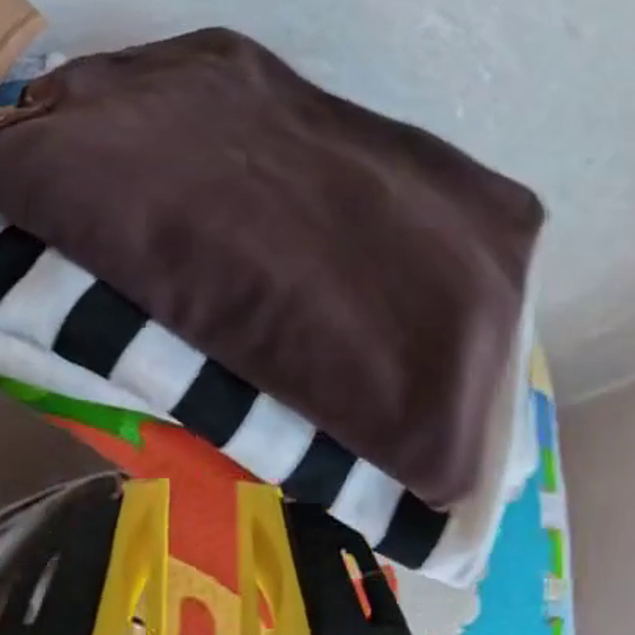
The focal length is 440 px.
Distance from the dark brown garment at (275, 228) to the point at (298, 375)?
approx. 9.7 centimetres
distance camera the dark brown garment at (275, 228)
approx. 28.8 centimetres
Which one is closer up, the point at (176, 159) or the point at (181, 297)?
the point at (181, 297)
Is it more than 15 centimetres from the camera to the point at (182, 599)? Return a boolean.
true
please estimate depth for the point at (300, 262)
approx. 27.8 centimetres
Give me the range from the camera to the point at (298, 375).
approx. 25.2 centimetres
